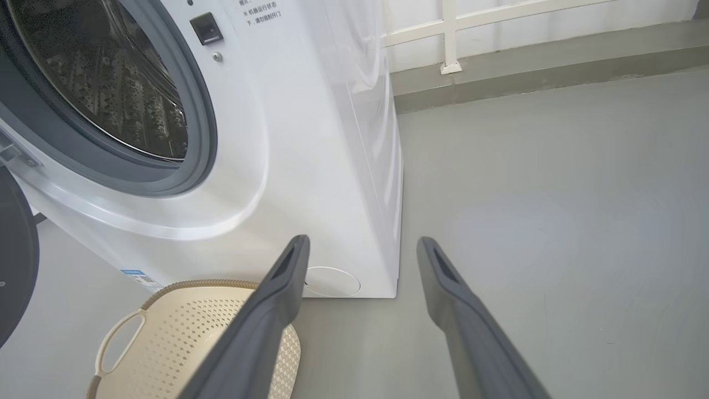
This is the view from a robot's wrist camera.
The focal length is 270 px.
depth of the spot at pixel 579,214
49.7 centimetres
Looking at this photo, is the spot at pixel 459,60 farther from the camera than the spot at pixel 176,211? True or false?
True
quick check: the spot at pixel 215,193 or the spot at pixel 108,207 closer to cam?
The spot at pixel 215,193
